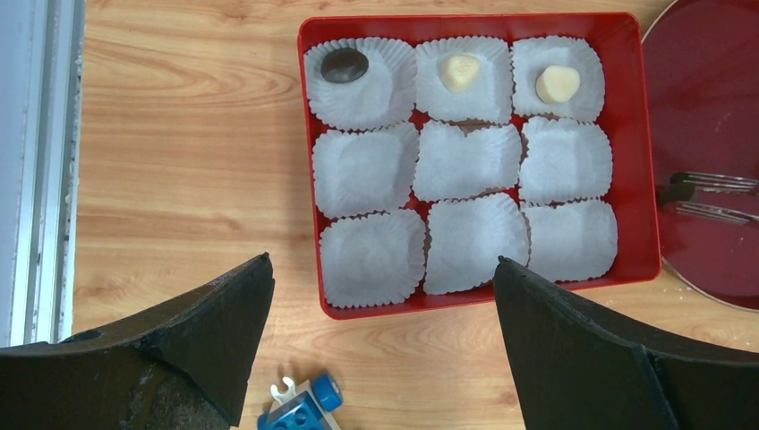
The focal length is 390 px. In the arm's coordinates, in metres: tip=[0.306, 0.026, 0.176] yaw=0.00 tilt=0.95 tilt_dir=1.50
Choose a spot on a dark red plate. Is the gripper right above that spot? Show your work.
Dark red plate: pixel (702, 38)
Where the gripper would land: (362, 252)
Error right in the picture ≈ 0.311 m
Error up in the picture ≈ 0.200 m
Picture right, in the arm's axes = (cos(yaw), sin(yaw)) = (cos(0.00), sin(0.00)) = (1.000, 0.000)
Picture up, in the arm's axes = (-sin(yaw), cos(yaw)) = (0.000, 1.000)
Move = error right · picture right + error up · picture up = 0.311 · (1.000, 0.000) + 0.200 · (0.000, 1.000) = (0.311, 0.200) m
Goal = tip + move = (0.306, 0.026) + (0.311, 0.200) = (0.617, 0.226) m
Distance to move = √(0.311² + 0.200²) = 0.370 m
Lined up (within 0.02 m)? 0.370 ≥ 0.02, so no
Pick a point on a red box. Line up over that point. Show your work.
Red box: pixel (609, 30)
Where the gripper would land: (362, 252)
Error right in the picture ≈ 0.189 m
Error up in the picture ≈ 0.175 m
Picture right, in the arm's axes = (cos(yaw), sin(yaw)) = (cos(0.00), sin(0.00)) = (1.000, 0.000)
Picture up, in the arm's axes = (-sin(yaw), cos(yaw)) = (0.000, 1.000)
Move = error right · picture right + error up · picture up = 0.189 · (1.000, 0.000) + 0.175 · (0.000, 1.000) = (0.189, 0.175) m
Goal = tip + move = (0.306, 0.026) + (0.189, 0.175) = (0.495, 0.201) m
Distance to move = √(0.189² + 0.175²) = 0.258 m
Lined up before moving (within 0.02 m)? 0.258 ≥ 0.02, so no
